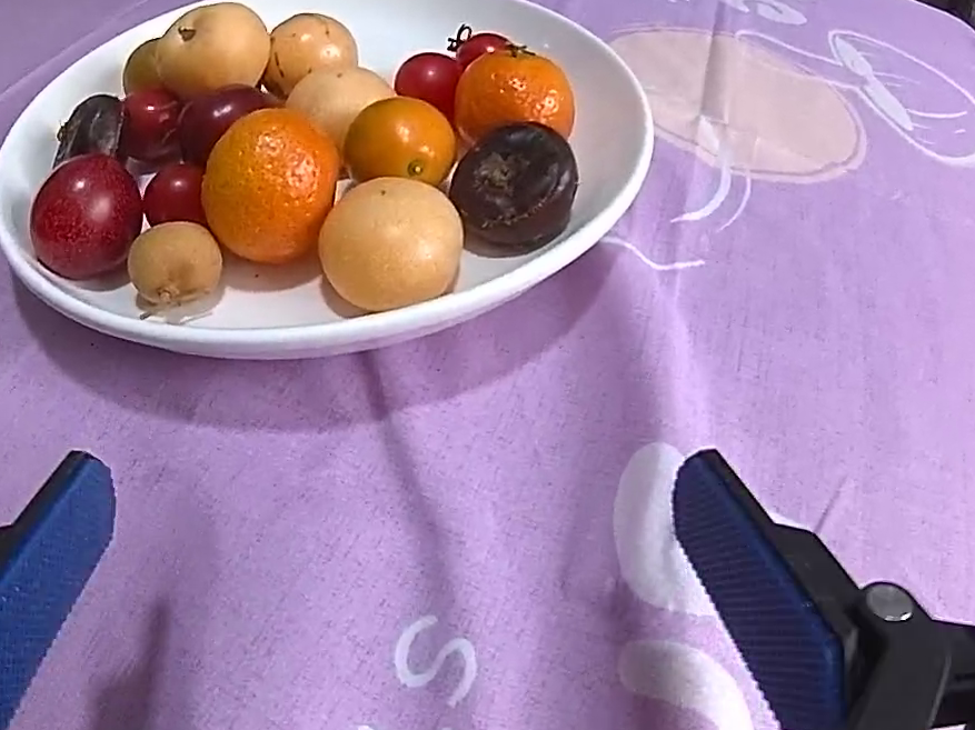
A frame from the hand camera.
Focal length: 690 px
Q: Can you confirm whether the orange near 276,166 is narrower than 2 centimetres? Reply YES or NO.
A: NO
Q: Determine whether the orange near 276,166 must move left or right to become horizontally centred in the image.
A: right
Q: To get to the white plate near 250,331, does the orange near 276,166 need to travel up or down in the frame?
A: down
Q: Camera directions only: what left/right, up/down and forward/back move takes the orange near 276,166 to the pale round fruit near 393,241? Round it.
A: right 3 centimetres / down 2 centimetres / back 1 centimetre
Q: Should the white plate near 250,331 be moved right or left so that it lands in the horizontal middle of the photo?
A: right
